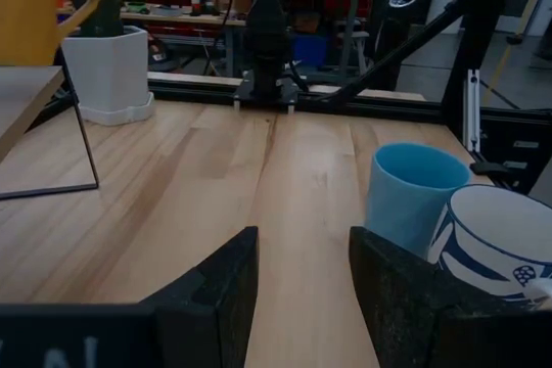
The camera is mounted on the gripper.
<question>Work out how far the gripper fingertips are from the patterned mug located at [496, 249].
1) 26.0 cm
2) 15.2 cm
3) 44.5 cm
4) 8.9 cm</question>
<answer>2</answer>
<question>Is the blue mug located at [418, 173] leftward or rightward of the gripper?
1) left
2) right</question>
<answer>2</answer>
<question>Horizontally speaking, is the white handle right of the tool tip?
1) No
2) Yes</question>
<answer>2</answer>
<question>Exercise: find the lateral displacement from the fingertips to the orange mug located at [7, 32].
1) 20.0 cm right
2) 20.0 cm left</question>
<answer>2</answer>
<question>From the gripper's perspective, how far above or below its aim is the white handle?
1) 6.6 cm up
2) 6.6 cm down</question>
<answer>2</answer>
<question>Tool frame: the orange mug located at [7, 32]'s up/down offset from the tool axis?
1) 7.9 cm down
2) 7.9 cm up</question>
<answer>2</answer>
<question>Find the distance between the white handle and the camera.
1) 39.9 cm
2) 19.3 cm</question>
<answer>2</answer>
